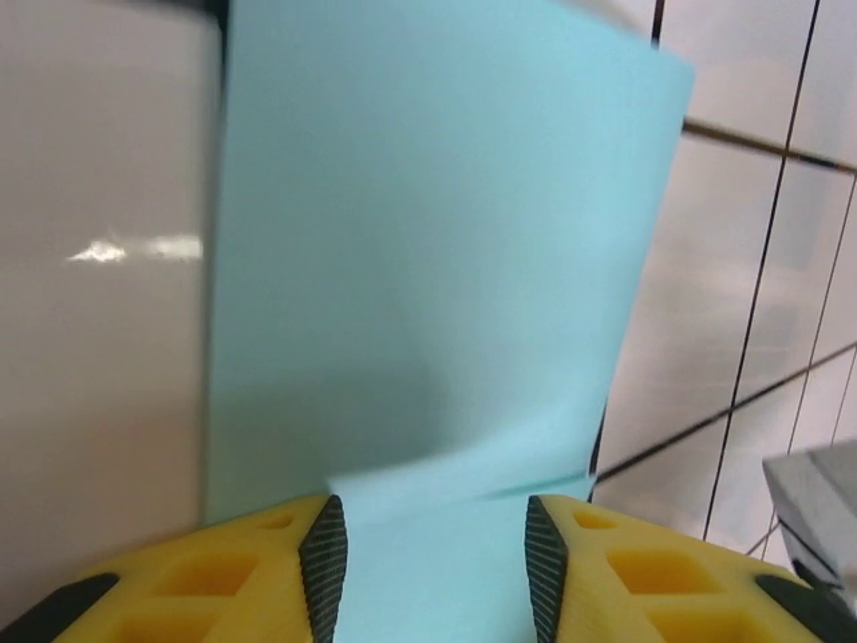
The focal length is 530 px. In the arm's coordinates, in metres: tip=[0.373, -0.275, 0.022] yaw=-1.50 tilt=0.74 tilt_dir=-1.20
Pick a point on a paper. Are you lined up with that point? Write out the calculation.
Paper: pixel (445, 173)
Spot straight below the gripper: (393, 489)
Gap right in the picture ≈ 0.011 m
Gap up in the picture ≈ 0.059 m
Picture right, in the arm's axes = (cos(yaw), sin(yaw)) = (cos(-1.50), sin(-1.50)) = (0.071, -0.997)
Picture up, in the arm's axes = (-sin(yaw), cos(yaw)) = (0.997, 0.071)
Move = gap right × picture right + gap up × picture up = 0.011 × (0.071, -0.997) + 0.059 × (0.997, 0.071) = (0.060, -0.007) m
Target = tip + move = (0.373, -0.275) + (0.060, -0.007) = (0.433, -0.282) m
Length of the move = √(0.060² + (-0.007)²) = 0.060 m
Lined up (within 0.02 m)? 0.060 ≥ 0.02, so no
